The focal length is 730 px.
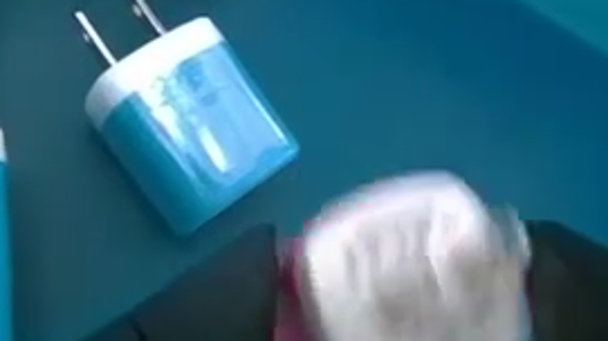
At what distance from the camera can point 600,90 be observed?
0.769ft

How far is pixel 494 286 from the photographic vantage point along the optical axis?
0.104 metres

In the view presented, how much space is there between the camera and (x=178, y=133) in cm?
14.6

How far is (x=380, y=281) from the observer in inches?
4.10

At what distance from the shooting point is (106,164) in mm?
165

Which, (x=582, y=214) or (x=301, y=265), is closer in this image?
(x=301, y=265)

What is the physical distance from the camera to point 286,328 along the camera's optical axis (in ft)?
0.358

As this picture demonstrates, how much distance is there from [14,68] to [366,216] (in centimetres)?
9.6

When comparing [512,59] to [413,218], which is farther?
[512,59]

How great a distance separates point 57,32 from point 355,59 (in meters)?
0.078

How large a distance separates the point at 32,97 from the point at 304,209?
0.223 ft

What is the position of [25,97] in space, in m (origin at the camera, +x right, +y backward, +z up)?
(-0.061, -0.162, 0.016)

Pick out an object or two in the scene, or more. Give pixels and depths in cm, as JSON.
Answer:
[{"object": "tray floor", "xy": [591, 133], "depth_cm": 22.8}]

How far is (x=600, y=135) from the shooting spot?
229mm

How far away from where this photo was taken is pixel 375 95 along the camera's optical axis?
0.654 ft

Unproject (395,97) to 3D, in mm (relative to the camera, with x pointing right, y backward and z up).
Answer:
(26, -202, 20)

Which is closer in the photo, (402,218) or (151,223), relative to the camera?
(402,218)

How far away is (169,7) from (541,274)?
12.0 centimetres
